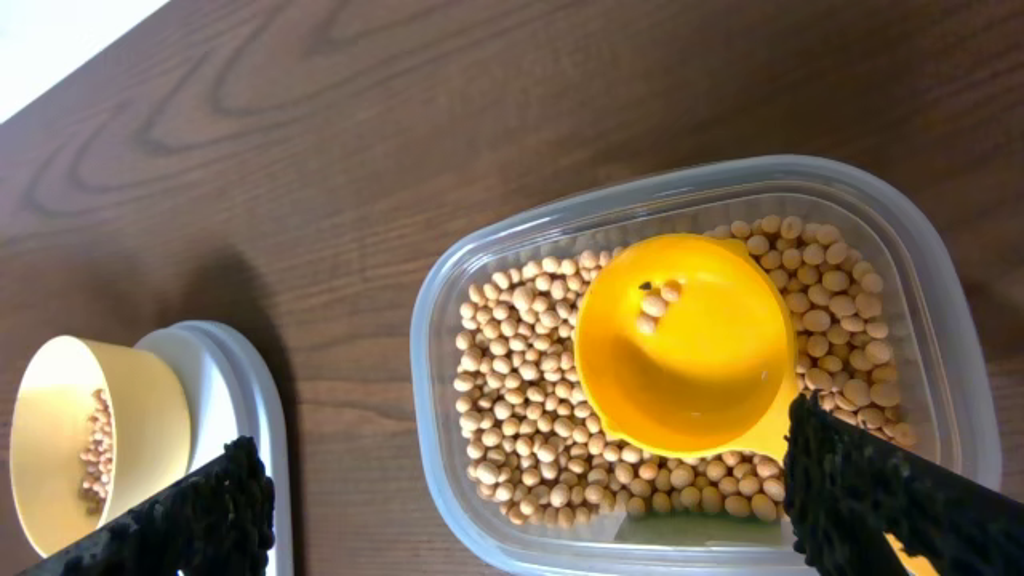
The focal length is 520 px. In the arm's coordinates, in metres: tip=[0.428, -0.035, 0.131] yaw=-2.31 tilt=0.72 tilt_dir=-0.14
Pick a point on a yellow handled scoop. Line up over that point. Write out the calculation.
Yellow handled scoop: pixel (680, 344)
Going straight down, the gripper lands at: (615, 428)
Gap right in the image: about 0.018 m
Gap up in the image: about 0.027 m
Image right, in the arm's axes = (cos(yaw), sin(yaw)) = (cos(-2.31), sin(-2.31)) = (-0.674, -0.739)
Image up, in the arm's axes = (-sin(yaw), cos(yaw)) = (0.739, -0.674)
Move = gap right * image right + gap up * image up = 0.018 * (-0.674, -0.739) + 0.027 * (0.739, -0.674) = (0.008, -0.032) m
New position = tip + move = (0.428, -0.035) + (0.008, -0.032) = (0.436, -0.067) m
Distance to move = sqrt(0.008^2 + (-0.032)^2) = 0.033 m
Lined up before the move (within 0.02 m)? 0.033 >= 0.02, so no
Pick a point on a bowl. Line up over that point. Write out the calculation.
Bowl: pixel (56, 416)
Going straight down, the gripper lands at: (615, 428)
Gap right in the image: about -0.343 m
Gap up in the image: about -0.014 m, ignoring height (the point only appears above the landing spot because of the viewpoint)
Image right, in the arm's axes = (cos(yaw), sin(yaw)) = (cos(-2.31), sin(-2.31)) = (-0.674, -0.739)
Image up, in the arm's axes = (-sin(yaw), cos(yaw)) = (0.739, -0.674)
Move = gap right * image right + gap up * image up = -0.343 * (-0.674, -0.739) + (-0.014) * (0.739, -0.674) = (0.221, 0.263) m
New position = tip + move = (0.428, -0.035) + (0.221, 0.263) = (0.649, 0.228) m
Distance to move = sqrt(0.221^2 + 0.263^2) = 0.344 m
Lined up before the move (within 0.02 m)? 0.344 >= 0.02, so no
